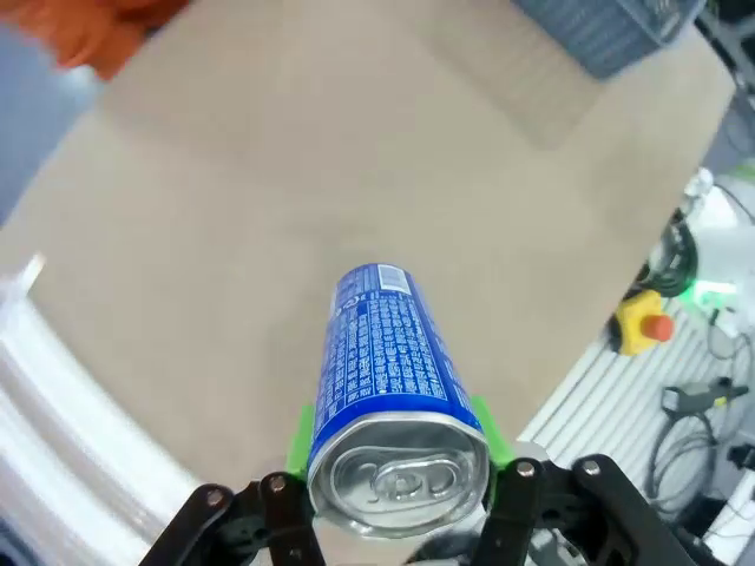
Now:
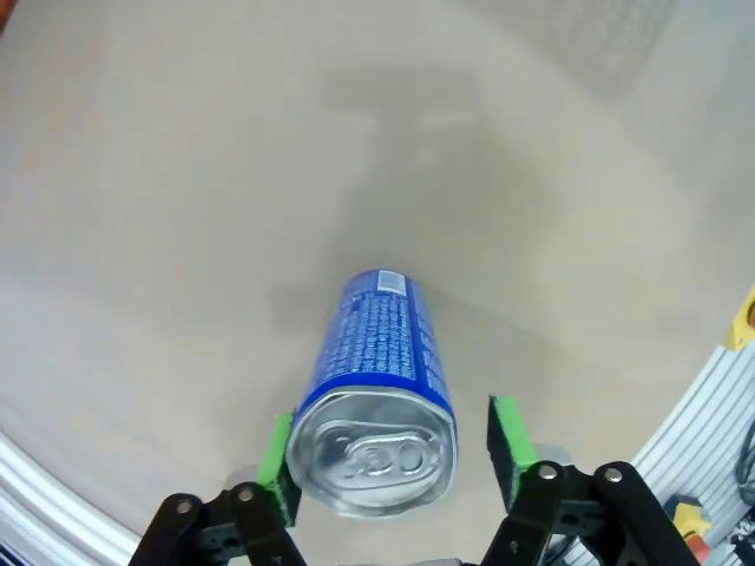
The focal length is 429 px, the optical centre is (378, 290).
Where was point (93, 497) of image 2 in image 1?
[116, 377]
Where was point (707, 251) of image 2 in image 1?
[598, 246]
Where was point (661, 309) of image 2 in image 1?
[568, 276]
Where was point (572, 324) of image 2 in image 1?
[512, 272]
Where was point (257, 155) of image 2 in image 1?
[353, 138]
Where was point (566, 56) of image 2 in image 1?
[520, 125]
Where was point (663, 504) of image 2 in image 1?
hidden
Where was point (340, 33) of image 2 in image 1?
[409, 90]
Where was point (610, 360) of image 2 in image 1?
[536, 302]
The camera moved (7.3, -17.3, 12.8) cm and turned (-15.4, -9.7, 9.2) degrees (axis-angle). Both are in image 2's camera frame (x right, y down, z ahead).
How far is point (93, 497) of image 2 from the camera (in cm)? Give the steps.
In image 1: (116, 377)
Lens distortion: too large to triangulate
Estimated depth ≈ 30.1 cm
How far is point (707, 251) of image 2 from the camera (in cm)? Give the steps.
In image 1: (598, 246)
Lens distortion: too large to triangulate
Estimated depth ≈ 22.8 cm
